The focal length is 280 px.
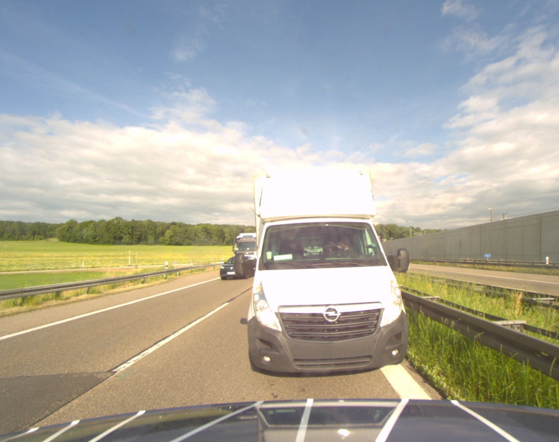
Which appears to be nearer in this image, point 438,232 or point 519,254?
point 519,254

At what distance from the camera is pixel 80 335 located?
22.3ft

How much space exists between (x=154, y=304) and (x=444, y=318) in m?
10.2

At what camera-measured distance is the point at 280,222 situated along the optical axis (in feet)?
14.4

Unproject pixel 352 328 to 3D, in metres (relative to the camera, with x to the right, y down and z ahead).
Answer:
(0.79, 1.12, 2.79)

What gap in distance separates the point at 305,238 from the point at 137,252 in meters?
67.0

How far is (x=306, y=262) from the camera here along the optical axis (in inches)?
181

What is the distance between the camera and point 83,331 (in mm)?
7267

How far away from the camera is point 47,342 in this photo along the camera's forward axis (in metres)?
6.42

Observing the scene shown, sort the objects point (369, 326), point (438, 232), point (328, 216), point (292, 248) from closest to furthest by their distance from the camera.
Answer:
point (369, 326) → point (328, 216) → point (292, 248) → point (438, 232)

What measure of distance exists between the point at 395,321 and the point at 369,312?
0.45m

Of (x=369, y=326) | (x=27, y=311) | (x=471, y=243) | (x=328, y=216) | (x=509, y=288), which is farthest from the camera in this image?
(x=471, y=243)

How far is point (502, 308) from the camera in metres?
4.89

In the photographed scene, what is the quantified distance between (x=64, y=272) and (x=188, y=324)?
54227 millimetres

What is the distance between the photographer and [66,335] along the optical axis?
688 cm

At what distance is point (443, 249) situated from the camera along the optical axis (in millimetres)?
46896

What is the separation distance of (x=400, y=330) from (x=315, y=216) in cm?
203

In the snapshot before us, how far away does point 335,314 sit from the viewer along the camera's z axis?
2.83m

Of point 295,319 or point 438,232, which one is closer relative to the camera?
point 295,319

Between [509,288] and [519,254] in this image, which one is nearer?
[509,288]

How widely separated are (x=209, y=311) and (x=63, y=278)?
42870 mm

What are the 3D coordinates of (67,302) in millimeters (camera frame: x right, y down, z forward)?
(-8487, 3371, 12124)

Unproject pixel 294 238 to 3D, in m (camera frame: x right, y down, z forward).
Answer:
(0.26, 0.27, 4.27)
